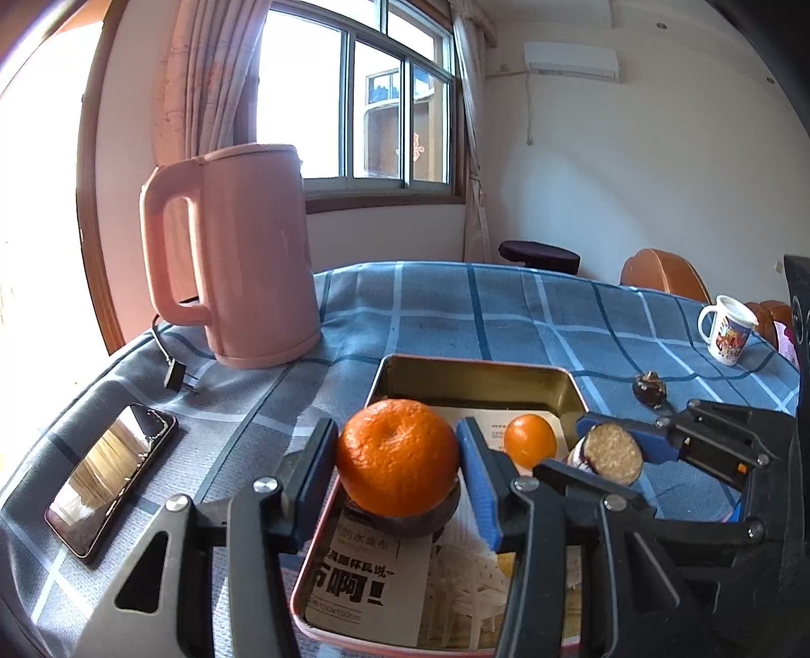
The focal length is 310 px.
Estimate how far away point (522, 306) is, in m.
0.393
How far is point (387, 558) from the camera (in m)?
0.136
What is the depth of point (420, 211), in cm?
177.8
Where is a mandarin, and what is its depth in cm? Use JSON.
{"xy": [398, 451], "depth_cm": 9.9}
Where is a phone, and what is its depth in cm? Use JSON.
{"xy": [147, 428], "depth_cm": 19.6}
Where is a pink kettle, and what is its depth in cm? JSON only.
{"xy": [257, 307], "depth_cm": 28.7}
